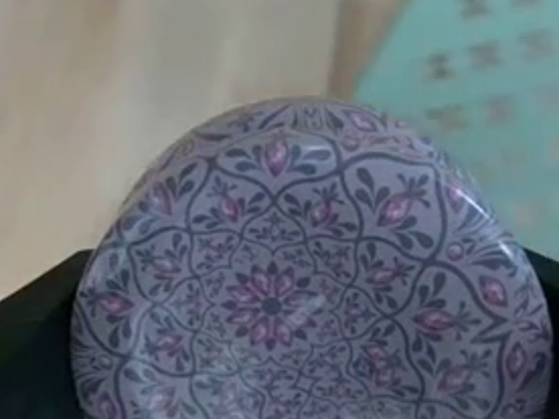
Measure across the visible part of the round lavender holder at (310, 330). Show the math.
True span ≈ 6.1 cm
Edges: (73, 319), (547, 319)
Span in pixels = 547 - 73 = 474 px
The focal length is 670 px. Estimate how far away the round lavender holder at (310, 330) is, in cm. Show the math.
Depth = focal length * true span / span in pixels = 670 * 6.1 / 474 = 8.6 cm
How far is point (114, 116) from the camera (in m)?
0.271
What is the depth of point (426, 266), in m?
0.083
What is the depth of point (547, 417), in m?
0.091
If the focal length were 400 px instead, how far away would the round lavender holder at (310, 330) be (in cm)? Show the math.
Depth = focal length * true span / span in pixels = 400 * 6.1 / 474 = 5.1 cm
